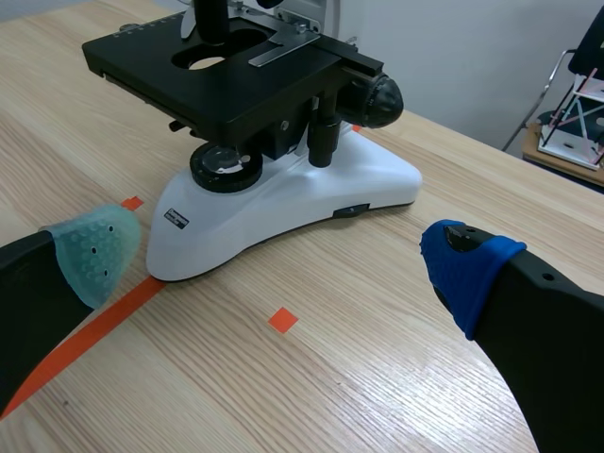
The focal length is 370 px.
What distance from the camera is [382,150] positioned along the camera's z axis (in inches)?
16.63

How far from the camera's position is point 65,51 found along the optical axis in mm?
619

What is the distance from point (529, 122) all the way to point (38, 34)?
4.367 feet

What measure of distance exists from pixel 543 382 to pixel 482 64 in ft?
4.75

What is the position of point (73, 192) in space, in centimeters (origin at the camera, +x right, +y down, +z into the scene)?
(-26.4, -3.6, 41.0)

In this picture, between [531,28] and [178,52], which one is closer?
[178,52]

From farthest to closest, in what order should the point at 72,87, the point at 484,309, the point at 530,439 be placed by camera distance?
the point at 72,87
the point at 530,439
the point at 484,309

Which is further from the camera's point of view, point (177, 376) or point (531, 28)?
point (531, 28)

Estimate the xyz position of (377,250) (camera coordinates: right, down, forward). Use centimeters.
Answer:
(7.3, 2.8, 39.1)

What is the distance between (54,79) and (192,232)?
0.44 meters

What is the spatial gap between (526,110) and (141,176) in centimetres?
148.2

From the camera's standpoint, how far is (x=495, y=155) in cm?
52.3

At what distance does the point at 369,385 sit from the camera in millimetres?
298

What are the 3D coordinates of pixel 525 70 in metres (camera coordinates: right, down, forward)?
(0.775, -0.551, 1.301)

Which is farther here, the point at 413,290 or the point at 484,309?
the point at 413,290

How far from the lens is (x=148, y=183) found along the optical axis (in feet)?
1.40

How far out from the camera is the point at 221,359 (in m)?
0.30

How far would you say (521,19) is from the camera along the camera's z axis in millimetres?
1176

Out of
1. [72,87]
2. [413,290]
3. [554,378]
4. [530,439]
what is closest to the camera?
[554,378]

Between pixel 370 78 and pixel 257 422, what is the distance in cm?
27.0

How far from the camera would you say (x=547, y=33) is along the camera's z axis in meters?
1.22

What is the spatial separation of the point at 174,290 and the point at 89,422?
118 mm

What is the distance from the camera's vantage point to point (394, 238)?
0.40m
